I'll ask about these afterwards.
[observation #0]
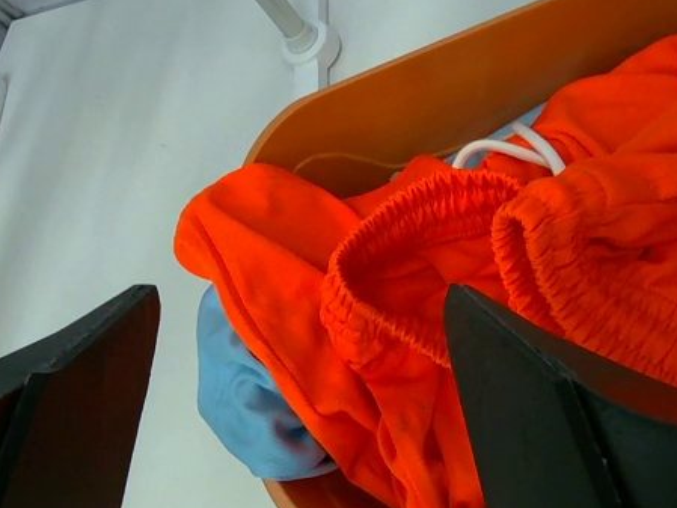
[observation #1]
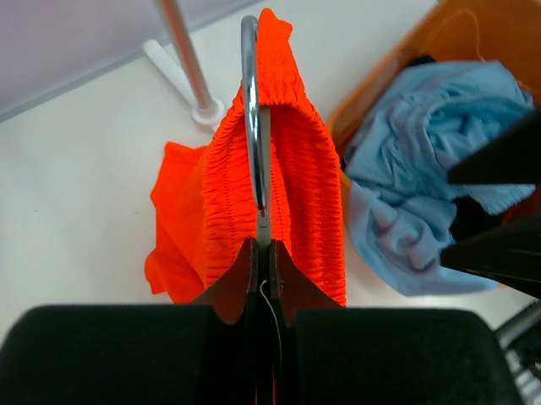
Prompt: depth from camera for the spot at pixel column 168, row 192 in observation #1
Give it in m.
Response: 0.510 metres

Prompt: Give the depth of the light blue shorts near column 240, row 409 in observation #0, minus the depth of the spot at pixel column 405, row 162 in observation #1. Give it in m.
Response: -0.106 metres

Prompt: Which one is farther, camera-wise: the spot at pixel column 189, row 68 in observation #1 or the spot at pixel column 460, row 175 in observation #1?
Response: the spot at pixel column 189, row 68 in observation #1

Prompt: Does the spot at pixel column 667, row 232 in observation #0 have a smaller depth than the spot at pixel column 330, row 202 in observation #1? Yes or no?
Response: no

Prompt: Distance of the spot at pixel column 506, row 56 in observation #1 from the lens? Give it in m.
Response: 0.504 metres

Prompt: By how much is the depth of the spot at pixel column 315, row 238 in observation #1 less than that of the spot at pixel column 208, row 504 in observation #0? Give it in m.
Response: 0.290 metres

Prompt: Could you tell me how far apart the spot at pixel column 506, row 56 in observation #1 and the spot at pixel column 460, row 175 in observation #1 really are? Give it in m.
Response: 0.395 metres

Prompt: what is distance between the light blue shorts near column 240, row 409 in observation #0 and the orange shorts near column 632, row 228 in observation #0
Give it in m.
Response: 0.208 metres

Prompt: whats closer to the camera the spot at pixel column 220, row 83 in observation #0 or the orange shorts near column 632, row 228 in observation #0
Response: the orange shorts near column 632, row 228 in observation #0

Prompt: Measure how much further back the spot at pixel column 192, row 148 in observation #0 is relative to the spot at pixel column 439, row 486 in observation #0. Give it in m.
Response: 0.370 metres

